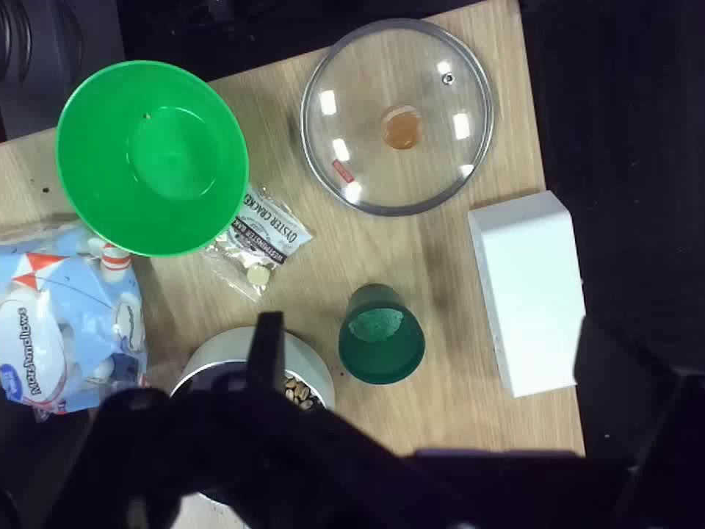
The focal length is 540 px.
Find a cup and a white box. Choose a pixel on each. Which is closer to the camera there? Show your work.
Cup: at (381, 340), depth ≈ 55.5 cm
White box: at (521, 228), depth ≈ 46.6 cm
Compare the depths: 46.6 < 55.5
Answer: white box
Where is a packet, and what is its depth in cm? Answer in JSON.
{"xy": [264, 236], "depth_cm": 51.1}
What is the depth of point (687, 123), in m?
1.268
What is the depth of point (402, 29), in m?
0.467
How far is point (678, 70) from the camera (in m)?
1.228
